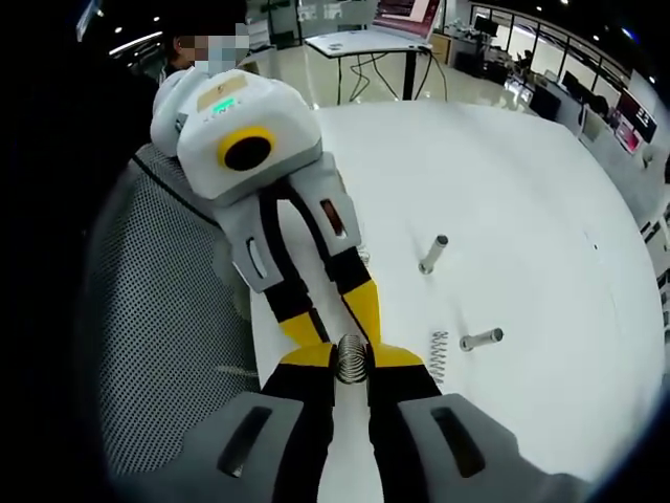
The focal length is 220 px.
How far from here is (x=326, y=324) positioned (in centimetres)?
20.8

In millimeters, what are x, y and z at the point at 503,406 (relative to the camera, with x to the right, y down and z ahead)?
(167, 163, 141)

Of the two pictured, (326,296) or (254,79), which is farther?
(326,296)

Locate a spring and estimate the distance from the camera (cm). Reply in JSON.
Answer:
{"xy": [353, 359], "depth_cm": 10.6}

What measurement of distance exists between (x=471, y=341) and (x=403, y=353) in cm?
12.5

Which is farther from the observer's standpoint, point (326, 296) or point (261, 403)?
point (326, 296)

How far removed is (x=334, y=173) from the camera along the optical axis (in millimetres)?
130

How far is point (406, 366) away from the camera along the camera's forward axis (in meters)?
0.081

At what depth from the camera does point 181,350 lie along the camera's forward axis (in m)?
0.146

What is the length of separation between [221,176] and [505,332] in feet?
0.923

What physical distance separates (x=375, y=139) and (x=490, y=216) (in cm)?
23.0

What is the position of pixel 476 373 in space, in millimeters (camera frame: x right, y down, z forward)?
(133, 124, 166)

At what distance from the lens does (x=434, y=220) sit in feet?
0.857

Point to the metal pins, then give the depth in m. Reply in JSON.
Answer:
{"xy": [431, 255], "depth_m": 0.198}

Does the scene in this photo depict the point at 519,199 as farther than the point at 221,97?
Yes

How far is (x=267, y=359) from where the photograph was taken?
193mm

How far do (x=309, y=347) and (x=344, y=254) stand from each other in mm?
58

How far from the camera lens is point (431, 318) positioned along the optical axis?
0.202m

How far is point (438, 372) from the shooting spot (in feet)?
0.570
